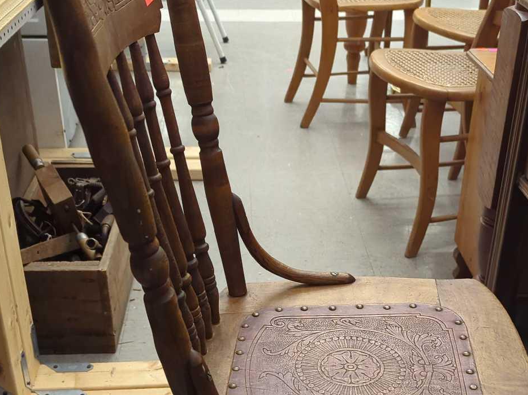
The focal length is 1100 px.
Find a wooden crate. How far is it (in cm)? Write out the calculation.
Position in the image: (79, 293)
Edge pixels: (77, 351), (88, 166)
Span in the image = sqrt((88 - 77)^2 + (351 - 166)^2) = 185 px
True span ≈ 32.2 cm
Distance = focal length * true span / span in the image = 1100 * 32.2 / 185 = 191.5 cm
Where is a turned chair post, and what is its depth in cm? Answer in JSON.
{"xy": [190, 49], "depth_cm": 120.2}
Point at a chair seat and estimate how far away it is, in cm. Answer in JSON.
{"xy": [382, 389], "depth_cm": 119.6}
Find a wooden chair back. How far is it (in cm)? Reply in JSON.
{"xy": [114, 76], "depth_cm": 104.3}
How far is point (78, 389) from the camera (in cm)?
179.6
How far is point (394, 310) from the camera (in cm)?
132.3
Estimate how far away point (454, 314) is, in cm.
131.1
